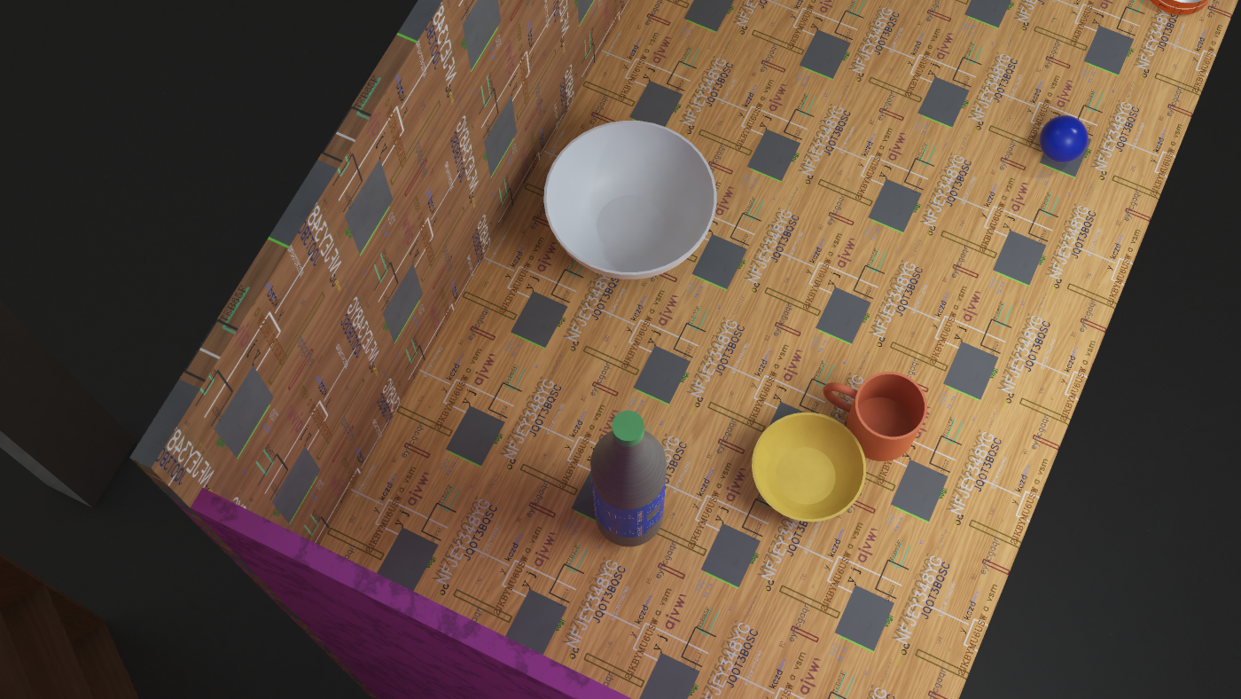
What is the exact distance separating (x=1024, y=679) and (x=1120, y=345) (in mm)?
628

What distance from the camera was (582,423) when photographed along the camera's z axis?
173.9 cm

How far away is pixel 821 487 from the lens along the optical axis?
1.71 meters

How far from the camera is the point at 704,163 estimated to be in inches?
69.85

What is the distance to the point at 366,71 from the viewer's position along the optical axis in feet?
9.64

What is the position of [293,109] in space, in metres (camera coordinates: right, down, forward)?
(-0.620, -0.455, 2.908)

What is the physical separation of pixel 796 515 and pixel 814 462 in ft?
0.25

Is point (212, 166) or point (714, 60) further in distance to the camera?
point (212, 166)

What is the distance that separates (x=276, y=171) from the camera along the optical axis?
2859mm

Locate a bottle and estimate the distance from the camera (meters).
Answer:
[628, 482], 1.494 meters

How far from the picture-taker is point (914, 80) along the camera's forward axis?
74.88 inches

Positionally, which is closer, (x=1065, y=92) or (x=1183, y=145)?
(x=1065, y=92)

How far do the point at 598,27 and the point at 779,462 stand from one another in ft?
1.89

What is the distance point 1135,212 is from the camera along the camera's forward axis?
1832 millimetres

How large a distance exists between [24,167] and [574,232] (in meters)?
1.51

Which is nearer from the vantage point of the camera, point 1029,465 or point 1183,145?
point 1029,465

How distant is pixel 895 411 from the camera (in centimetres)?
173.7

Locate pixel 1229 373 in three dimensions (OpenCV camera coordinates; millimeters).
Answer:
(1070, 43, 2694)
